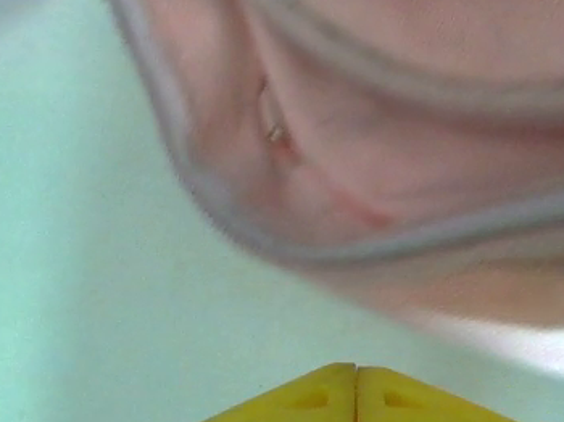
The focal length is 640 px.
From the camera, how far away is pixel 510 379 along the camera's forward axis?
0.497 ft

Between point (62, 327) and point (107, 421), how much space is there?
3.1 cm

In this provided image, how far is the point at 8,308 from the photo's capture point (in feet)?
0.690

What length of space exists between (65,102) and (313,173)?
0.303ft

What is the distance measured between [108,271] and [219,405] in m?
0.051

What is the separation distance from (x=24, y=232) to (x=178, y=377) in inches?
2.70

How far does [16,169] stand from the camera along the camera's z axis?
8.25 inches

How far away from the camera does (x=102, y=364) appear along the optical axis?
197mm

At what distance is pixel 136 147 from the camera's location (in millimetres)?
193

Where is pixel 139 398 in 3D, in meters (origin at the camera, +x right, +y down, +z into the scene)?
(-0.041, 0.054, 0.192)

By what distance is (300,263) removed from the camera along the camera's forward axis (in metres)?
0.151

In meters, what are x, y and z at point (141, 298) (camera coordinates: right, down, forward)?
(-0.040, 0.025, 0.192)

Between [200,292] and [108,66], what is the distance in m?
0.074

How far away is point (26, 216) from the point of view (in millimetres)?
208

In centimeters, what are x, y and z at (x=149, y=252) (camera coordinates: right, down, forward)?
(-3.8, 1.2, 19.1)

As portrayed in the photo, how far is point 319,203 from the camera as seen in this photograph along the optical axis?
0.152m

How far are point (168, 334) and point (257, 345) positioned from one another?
0.091 ft

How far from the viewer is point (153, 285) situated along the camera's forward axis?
0.623 feet
